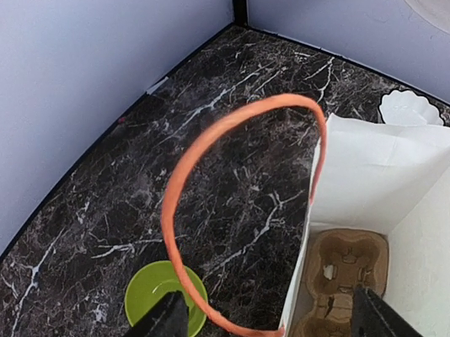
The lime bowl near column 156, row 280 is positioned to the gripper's left.
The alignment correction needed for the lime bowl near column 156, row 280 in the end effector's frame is 14.9 cm to the left and 21.5 cm down.
